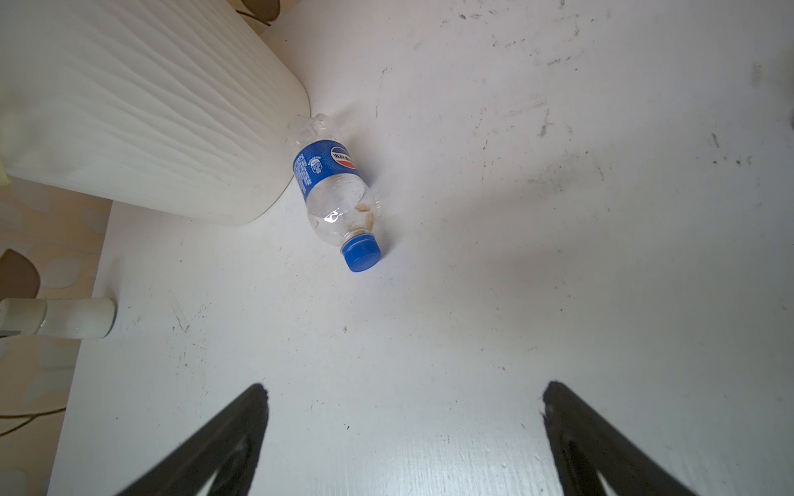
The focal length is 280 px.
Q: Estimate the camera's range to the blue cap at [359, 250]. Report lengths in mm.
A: 232 mm
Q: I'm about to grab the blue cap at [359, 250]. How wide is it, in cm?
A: 2.9 cm
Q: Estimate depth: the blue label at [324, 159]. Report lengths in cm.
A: 24.9 cm
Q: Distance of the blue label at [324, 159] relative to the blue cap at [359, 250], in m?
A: 0.085 m
